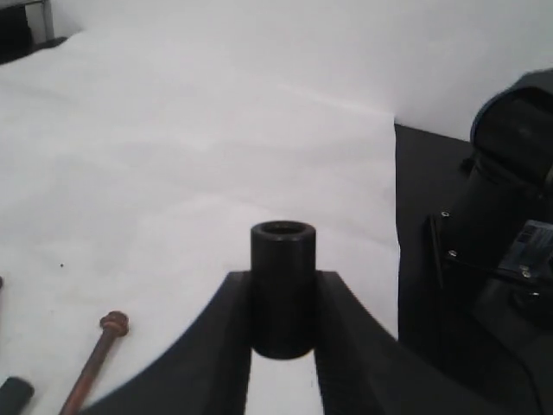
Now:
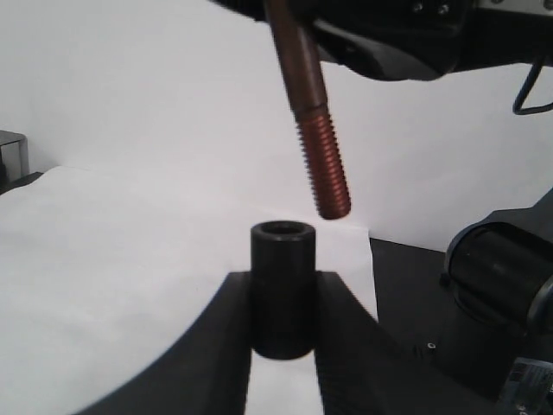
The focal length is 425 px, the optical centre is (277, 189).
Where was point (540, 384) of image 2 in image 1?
[546, 246]
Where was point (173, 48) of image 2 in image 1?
out of view
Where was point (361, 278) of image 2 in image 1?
[382, 156]
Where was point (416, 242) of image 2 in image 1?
[440, 129]
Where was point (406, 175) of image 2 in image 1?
[440, 57]
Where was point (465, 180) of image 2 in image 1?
[502, 64]
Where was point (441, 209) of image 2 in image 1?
[471, 96]
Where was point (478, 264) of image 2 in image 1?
[505, 129]
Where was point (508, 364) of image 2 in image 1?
[518, 226]
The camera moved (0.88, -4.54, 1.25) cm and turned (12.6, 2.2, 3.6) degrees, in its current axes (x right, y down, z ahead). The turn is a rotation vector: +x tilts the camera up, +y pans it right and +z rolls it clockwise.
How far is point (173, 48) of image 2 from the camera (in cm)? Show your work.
Same point in image 1: out of view, so can't triangulate
Depth ≈ 69.1 cm
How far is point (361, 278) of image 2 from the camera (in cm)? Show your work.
Same point in image 1: (382, 156)
Lens distortion: small
Corrected for the turn = (382, 156) rotated by (-12.6, -2.2, -3.6) degrees = (366, 244)
Parallax in y = 244 - 278 = -34 px
Pixels from centre = 244 - 189 = 55 px
Depth = (focal length · move down - pixels from centre · move ahead) / parallax = (425 · (-4.54) - 55 · 1.25) / (-34) = (-1929.5 - 68.75) / (-34) = -1998.25 / (-34) = 58.8 cm
